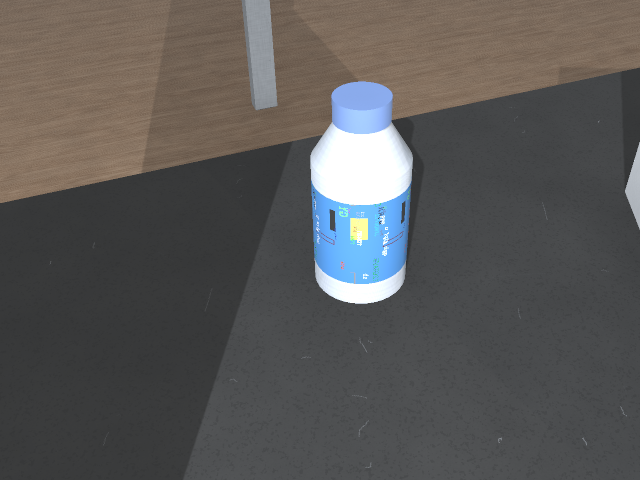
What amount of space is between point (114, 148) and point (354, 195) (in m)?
1.609

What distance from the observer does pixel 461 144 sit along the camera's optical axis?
52.4cm

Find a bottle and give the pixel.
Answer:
[361, 197]

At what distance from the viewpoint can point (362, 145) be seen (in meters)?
0.342

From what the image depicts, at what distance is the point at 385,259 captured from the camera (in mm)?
378

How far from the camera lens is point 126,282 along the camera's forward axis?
41.5 centimetres

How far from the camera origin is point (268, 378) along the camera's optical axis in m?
0.355

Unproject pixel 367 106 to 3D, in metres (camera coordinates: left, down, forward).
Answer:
(-0.023, -0.064, 0.334)

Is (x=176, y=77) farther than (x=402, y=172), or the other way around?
(x=176, y=77)

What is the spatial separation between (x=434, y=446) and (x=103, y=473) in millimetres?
151

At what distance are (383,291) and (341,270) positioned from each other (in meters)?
0.029

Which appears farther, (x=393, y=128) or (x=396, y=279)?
(x=396, y=279)

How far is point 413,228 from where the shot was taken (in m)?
0.447

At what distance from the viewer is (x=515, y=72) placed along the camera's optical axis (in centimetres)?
211.8

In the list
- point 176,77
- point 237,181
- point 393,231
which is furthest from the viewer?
point 176,77

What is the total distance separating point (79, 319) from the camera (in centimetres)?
39.2

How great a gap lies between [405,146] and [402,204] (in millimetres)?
30

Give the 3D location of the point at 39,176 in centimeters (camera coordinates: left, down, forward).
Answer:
(70.2, -15.9, 174.7)
